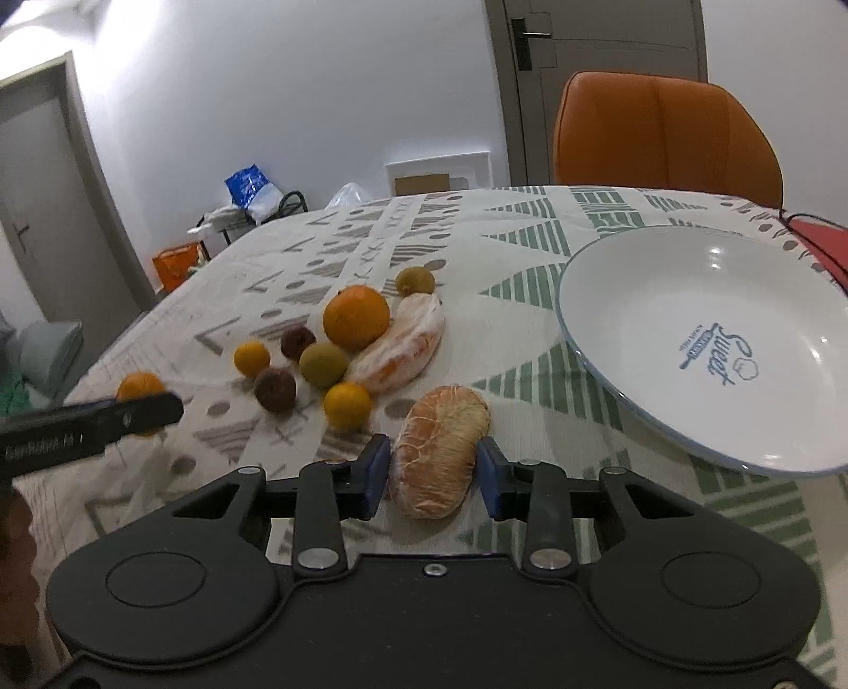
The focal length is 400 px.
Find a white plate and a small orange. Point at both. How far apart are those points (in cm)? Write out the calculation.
White plate: pixel (720, 336), depth ≈ 19.3 cm
Small orange: pixel (345, 403), depth ≈ 19.0 cm
Offset in the image plane ≈ 21.8 cm
Depth offset = 19.3 − 19.0 = 0.3 cm
Straight-line distance = √(offset in the image plane² + depth offset²) = √(21.8² + 0.3²) = 21.8 cm
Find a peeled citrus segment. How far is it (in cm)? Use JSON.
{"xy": [402, 352], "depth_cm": 21.1}
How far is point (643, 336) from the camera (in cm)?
20.4
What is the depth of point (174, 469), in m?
0.19
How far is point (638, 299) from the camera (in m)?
0.22
